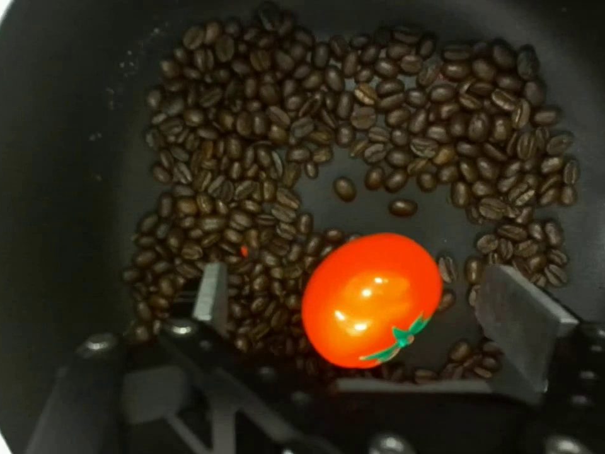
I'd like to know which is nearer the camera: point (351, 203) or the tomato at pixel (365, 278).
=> the tomato at pixel (365, 278)
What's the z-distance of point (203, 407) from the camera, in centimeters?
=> 11.5 centimeters
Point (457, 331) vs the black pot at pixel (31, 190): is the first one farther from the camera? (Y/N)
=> Y
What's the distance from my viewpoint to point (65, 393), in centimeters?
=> 8.7 centimeters
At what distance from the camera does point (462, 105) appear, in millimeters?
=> 209 millimeters
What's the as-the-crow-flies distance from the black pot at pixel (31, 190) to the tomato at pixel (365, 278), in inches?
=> 5.0 inches
